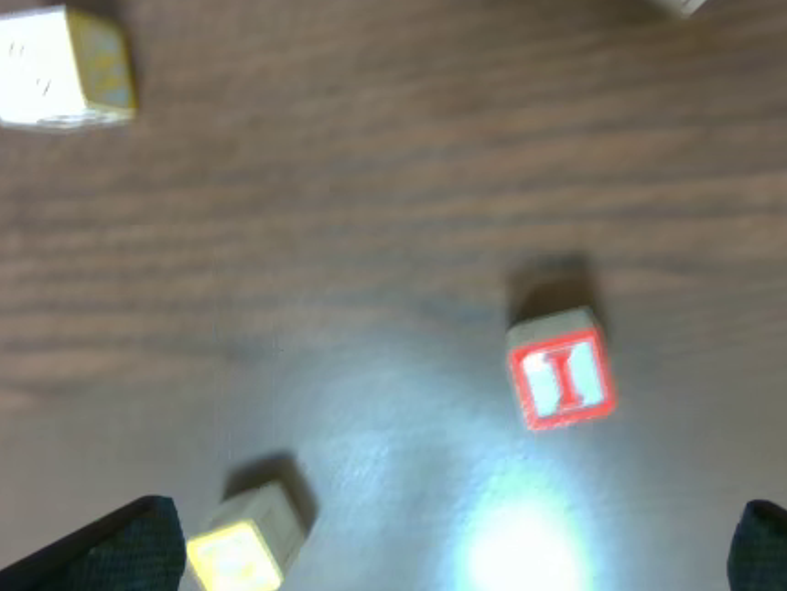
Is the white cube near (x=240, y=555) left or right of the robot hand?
left
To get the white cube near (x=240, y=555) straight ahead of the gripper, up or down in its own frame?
down
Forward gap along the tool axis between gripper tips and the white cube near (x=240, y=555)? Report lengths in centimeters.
approx. 8.9 cm
